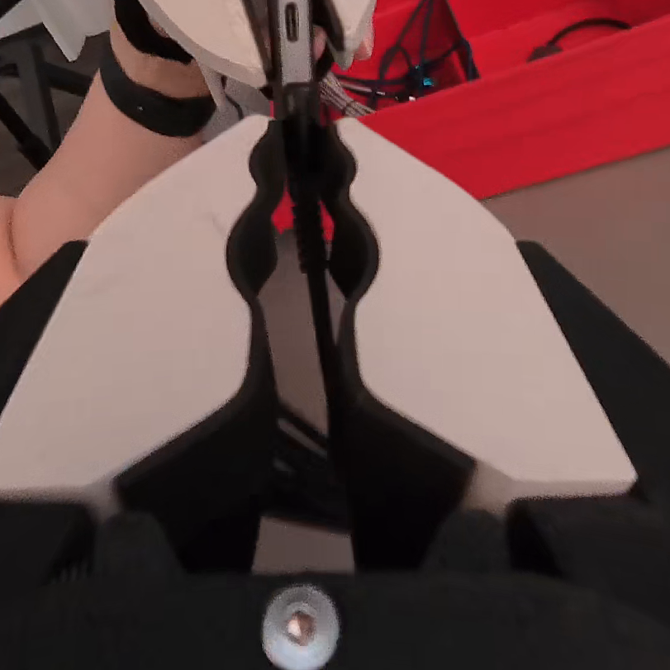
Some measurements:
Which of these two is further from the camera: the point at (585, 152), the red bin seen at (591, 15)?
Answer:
the red bin seen at (591, 15)
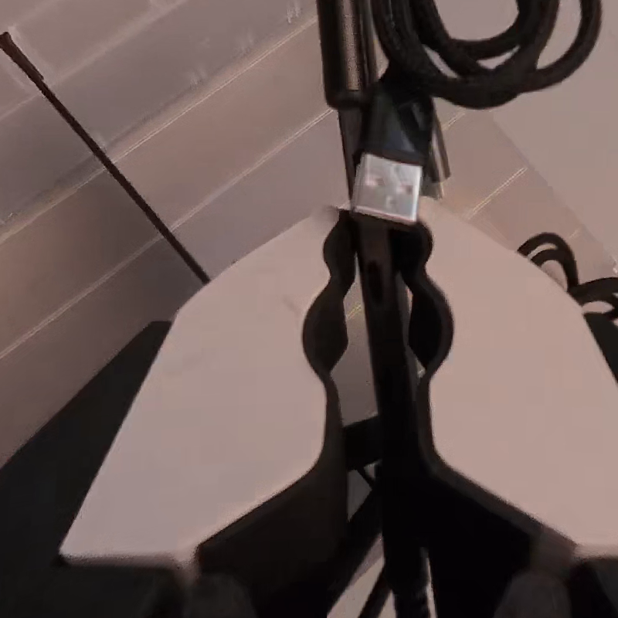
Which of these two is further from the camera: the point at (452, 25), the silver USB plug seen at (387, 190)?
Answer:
the point at (452, 25)
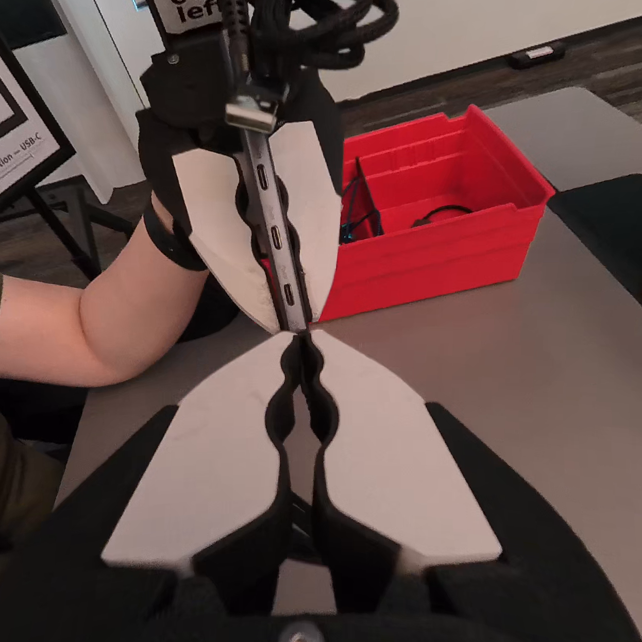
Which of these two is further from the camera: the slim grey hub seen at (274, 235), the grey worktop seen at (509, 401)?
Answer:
the grey worktop
